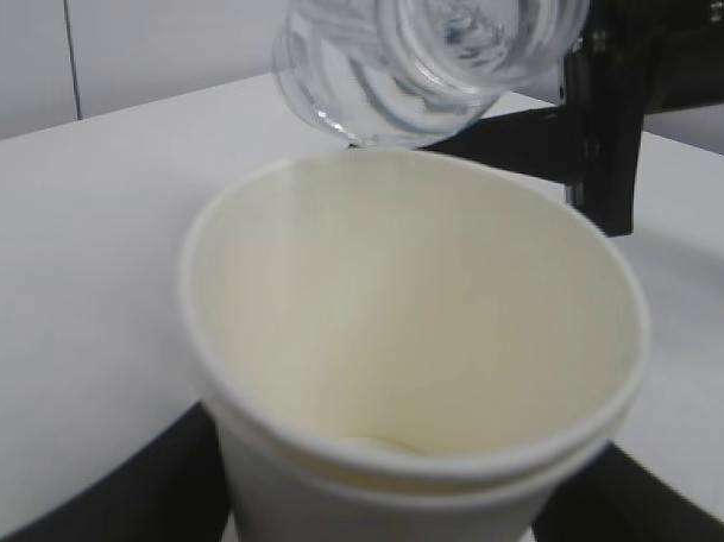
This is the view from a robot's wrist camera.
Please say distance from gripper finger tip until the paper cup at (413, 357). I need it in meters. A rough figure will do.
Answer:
0.02 m
